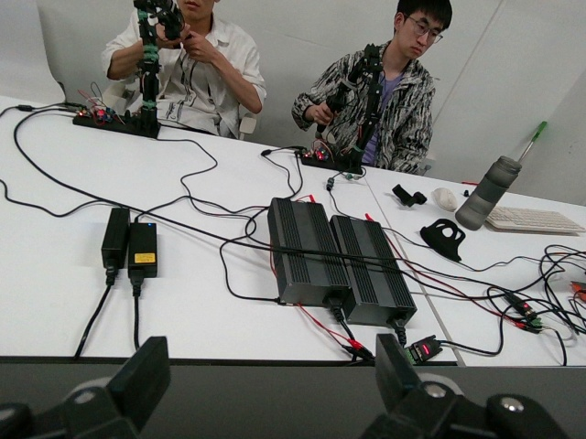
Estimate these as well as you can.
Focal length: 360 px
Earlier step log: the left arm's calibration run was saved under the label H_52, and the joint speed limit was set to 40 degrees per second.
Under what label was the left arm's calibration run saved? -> The left arm's calibration run was saved under the label H_52.
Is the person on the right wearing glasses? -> Yes, they are.
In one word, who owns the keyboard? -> Unknown
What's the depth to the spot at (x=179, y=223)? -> approx. 71 cm
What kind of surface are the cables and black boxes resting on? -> They are resting on a white tabletop.
